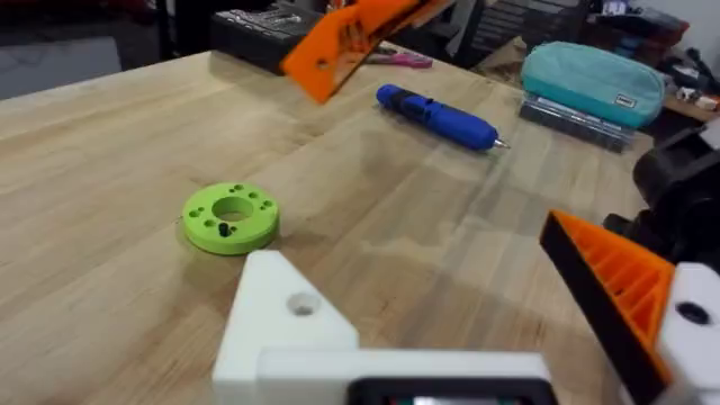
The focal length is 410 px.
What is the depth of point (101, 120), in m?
0.509
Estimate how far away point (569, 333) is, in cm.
37.2
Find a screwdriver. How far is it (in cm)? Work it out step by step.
Position in the image: (448, 122)
Edge pixels: (377, 94), (509, 147)
Apparent size = sqrt((509 - 377)^2 + (147 - 94)^2) = 142 px
Actual size: about 22.6 cm
Distance from the camera = focal length * actual size / apparent size = 410 * 22.6 / 142 = 65.3 cm
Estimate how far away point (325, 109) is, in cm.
64.4
